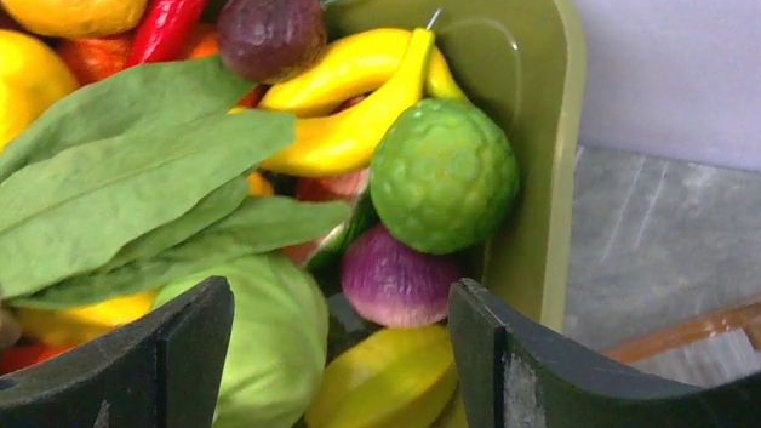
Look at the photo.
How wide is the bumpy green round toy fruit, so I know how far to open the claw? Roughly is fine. Side to side, the width of the bumpy green round toy fruit is about 3 in.
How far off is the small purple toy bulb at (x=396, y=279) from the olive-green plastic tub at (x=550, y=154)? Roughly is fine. The actual distance between the olive-green plastic tub and the small purple toy bulb is close to 4 in.
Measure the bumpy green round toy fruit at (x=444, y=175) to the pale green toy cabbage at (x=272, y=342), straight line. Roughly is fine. In the real scene, the bumpy green round toy fruit and the pale green toy cabbage are separated by 4 in, point to point.
